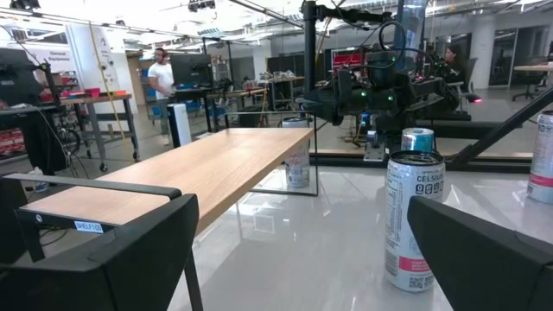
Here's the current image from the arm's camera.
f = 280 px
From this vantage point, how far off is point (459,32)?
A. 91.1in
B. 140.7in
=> B.
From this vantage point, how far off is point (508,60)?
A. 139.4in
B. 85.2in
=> A.
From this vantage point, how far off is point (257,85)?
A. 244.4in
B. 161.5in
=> B.
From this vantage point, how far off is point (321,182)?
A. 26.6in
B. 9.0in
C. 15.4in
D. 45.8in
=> A.
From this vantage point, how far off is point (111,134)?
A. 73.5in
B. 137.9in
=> B.
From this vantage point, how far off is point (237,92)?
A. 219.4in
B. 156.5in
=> B.
